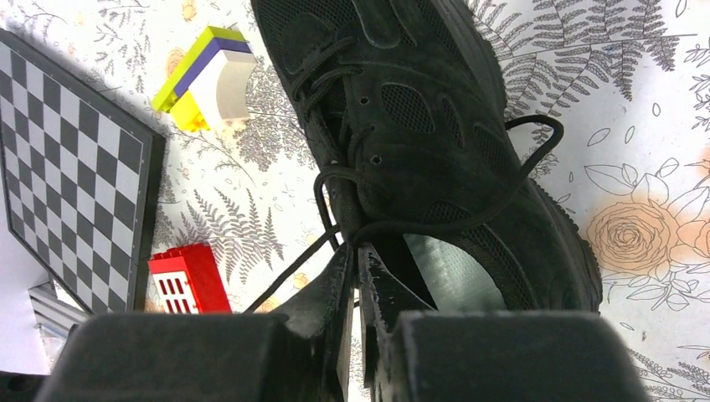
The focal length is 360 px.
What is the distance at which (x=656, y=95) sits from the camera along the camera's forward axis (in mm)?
176

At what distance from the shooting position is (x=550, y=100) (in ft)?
0.648

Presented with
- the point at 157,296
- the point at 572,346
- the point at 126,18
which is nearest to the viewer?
the point at 572,346

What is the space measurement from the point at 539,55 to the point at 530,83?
0.015 meters

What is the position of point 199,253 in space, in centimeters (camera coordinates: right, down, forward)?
(-15.7, 4.8, 35.7)

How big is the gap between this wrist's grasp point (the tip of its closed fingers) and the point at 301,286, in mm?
185

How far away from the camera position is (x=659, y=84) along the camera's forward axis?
0.174 m

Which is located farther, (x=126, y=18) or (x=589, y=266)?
(x=126, y=18)

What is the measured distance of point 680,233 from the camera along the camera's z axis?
7.27 inches

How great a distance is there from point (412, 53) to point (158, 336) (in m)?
0.158

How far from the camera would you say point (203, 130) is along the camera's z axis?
1.087 feet

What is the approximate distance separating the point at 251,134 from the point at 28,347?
27.51 inches

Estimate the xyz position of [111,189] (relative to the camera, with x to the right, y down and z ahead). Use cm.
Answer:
(-26.9, -1.7, 39.1)

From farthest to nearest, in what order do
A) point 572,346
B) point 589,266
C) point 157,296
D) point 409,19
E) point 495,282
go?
point 157,296, point 589,266, point 409,19, point 495,282, point 572,346

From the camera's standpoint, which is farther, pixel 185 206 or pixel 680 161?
pixel 185 206

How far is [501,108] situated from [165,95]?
0.857 ft

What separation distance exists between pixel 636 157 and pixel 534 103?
5.8 centimetres

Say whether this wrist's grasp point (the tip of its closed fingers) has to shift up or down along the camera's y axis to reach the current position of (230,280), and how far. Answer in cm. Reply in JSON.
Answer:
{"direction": "down", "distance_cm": 5.8}

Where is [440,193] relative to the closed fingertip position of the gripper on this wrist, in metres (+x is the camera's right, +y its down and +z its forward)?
(0.034, -0.023, -0.005)

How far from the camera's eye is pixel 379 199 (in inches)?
5.65

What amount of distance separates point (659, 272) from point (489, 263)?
12.4 cm

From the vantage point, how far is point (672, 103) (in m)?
0.174

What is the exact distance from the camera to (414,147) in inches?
5.85

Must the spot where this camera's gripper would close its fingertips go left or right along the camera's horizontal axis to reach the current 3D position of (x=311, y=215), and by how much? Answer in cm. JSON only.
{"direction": "left", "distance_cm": 3.7}

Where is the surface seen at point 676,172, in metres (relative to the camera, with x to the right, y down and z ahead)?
(0.159, -0.017, 0.179)

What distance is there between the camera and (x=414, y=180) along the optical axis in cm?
14.5
